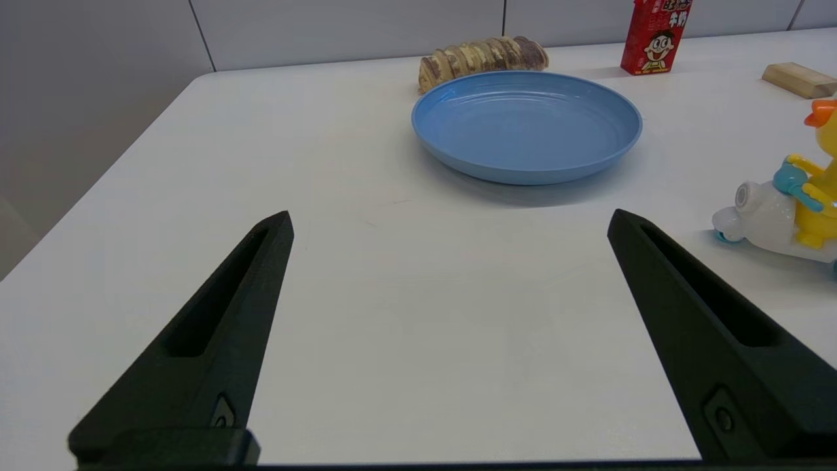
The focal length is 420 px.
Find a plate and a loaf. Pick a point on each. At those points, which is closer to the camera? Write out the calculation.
Plate: pixel (458, 165), depth ≈ 32.8 cm
Loaf: pixel (483, 57), depth ≈ 46.3 cm
Depths: 32.8 < 46.3
Answer: plate
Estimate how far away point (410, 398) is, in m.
0.205
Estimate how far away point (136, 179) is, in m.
0.378
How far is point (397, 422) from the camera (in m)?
0.197
